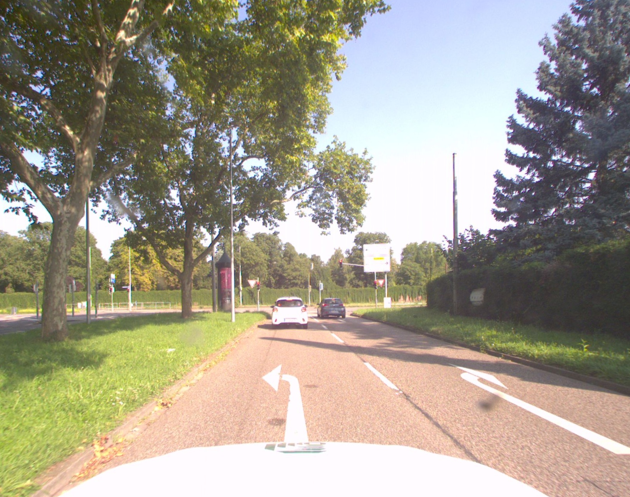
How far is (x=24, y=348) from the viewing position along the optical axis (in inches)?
338

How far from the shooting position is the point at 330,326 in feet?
63.3

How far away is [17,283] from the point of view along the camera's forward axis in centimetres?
6813

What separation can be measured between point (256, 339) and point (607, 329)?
10.8 metres

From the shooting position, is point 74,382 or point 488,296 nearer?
point 74,382

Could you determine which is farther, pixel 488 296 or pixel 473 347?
pixel 488 296

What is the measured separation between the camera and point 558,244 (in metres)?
14.8

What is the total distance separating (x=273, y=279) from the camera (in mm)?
74456

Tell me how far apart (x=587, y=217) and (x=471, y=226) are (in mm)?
8060

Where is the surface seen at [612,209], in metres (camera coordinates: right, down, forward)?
(10.33, -1.24, 14.20)

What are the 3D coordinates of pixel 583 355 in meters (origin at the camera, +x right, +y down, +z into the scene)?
(5.22, 2.10, 7.50)

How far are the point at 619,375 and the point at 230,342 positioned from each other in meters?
9.15

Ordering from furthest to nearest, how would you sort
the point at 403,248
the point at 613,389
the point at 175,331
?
1. the point at 403,248
2. the point at 175,331
3. the point at 613,389

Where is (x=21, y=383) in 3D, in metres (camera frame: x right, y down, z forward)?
(-4.10, 1.85, 4.78)

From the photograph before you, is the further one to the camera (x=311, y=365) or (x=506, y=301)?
(x=506, y=301)

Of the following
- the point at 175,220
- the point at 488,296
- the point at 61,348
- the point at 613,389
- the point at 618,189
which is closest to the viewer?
the point at 613,389

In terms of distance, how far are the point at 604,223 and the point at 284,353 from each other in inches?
478

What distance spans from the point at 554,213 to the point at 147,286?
62404 mm

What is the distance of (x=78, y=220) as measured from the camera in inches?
436

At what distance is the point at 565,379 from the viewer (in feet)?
21.7

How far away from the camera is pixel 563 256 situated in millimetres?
12837

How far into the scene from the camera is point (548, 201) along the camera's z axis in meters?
16.5

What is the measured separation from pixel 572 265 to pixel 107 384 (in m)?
13.4
